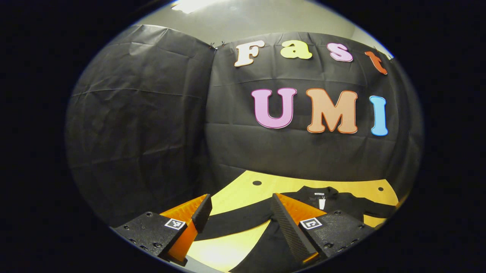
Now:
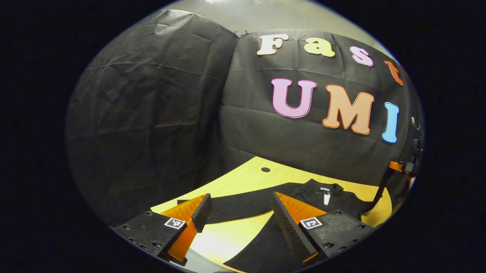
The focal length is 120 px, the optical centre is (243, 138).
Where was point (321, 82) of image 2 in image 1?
[301, 88]
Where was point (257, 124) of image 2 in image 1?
[243, 138]
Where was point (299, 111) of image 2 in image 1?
[282, 121]
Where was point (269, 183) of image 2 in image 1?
[262, 196]
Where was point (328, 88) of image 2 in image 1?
[308, 93]
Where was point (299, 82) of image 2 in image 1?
[279, 91]
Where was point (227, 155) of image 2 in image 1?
[218, 172]
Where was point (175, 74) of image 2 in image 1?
[155, 97]
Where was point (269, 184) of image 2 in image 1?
[262, 197]
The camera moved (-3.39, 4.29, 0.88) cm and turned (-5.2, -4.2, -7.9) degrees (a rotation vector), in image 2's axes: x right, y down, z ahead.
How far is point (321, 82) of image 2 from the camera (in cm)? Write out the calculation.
Same point in image 1: (301, 88)
Lens distortion: too large to triangulate
Depth by eye ~ 55.4 cm
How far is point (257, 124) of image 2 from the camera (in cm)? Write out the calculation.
Same point in image 1: (243, 138)
Lens distortion: small
Without the rotation = (243, 138) rotated by (5.2, 4.2, 7.9) degrees = (253, 128)
Parallax in x = 253 - 257 = -4 px, too small to triangulate
Depth by eye ~ 83.7 cm
